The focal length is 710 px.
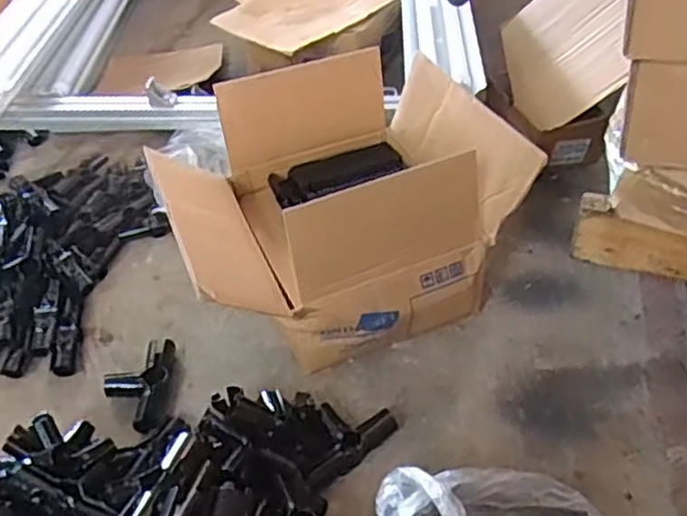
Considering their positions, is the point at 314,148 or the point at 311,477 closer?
the point at 311,477

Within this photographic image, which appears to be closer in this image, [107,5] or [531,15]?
[531,15]

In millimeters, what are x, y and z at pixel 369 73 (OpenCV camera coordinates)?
(40, -291, 1121)

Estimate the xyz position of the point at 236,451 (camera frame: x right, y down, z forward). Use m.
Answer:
(-0.122, 0.223, 0.815)

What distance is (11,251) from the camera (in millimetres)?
1077

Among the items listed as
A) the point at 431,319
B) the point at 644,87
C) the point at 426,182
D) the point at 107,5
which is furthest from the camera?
the point at 107,5

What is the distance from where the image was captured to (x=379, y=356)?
0.986 m

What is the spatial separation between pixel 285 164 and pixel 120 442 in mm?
488

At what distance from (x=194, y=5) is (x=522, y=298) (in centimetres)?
137.7

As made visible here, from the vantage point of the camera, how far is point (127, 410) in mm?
940

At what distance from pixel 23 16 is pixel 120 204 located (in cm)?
41.9

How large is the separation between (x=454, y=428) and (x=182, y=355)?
1.288 ft

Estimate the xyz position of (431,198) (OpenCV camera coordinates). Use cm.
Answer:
(11.2, -7.7, 91.1)

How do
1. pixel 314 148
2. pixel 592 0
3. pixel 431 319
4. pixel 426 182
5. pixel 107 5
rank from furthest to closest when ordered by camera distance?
pixel 107 5, pixel 592 0, pixel 314 148, pixel 431 319, pixel 426 182

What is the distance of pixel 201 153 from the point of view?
1.250 meters

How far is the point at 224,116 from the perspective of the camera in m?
1.067

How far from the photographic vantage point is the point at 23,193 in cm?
116.0

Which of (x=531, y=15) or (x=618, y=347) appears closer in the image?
(x=618, y=347)

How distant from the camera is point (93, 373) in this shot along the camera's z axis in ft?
3.218

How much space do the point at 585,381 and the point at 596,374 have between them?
0.020 metres

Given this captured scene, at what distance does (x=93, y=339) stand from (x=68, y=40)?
693mm

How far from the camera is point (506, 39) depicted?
4.750 ft

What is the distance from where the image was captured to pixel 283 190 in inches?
44.95
